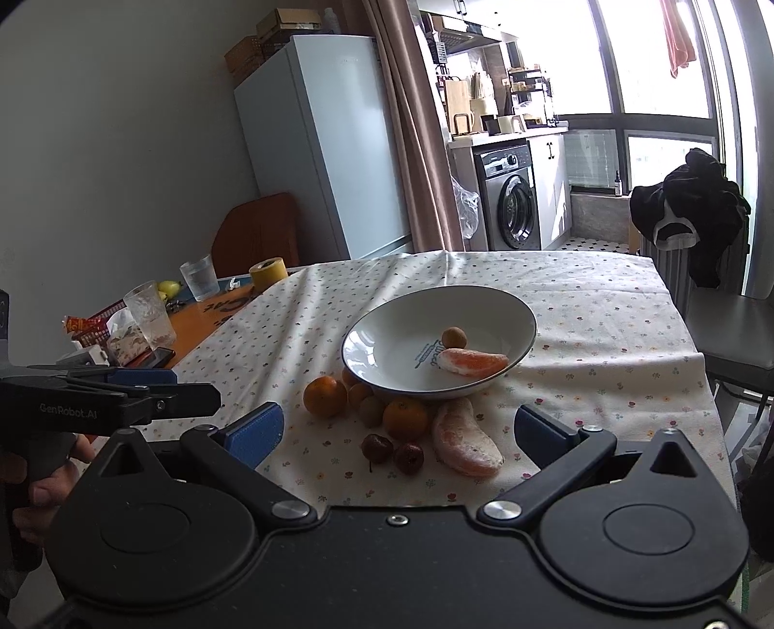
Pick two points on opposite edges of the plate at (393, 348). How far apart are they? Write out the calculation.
Real size: about 19.9 cm
Opposite edges: (344, 362), (536, 324)
Apparent size = sqrt((536 - 344)^2 + (362 - 324)^2) = 196 px
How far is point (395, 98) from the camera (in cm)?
122.0
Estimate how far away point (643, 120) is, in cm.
187.5
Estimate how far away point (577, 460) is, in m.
0.072
